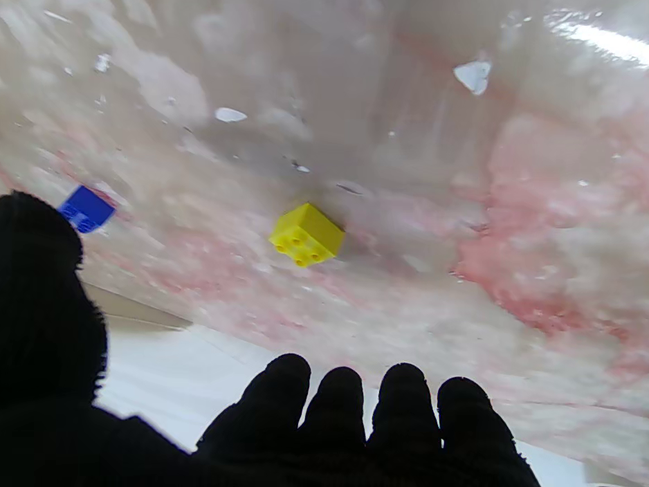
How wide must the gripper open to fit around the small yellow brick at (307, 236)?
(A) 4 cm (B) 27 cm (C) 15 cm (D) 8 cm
(A)
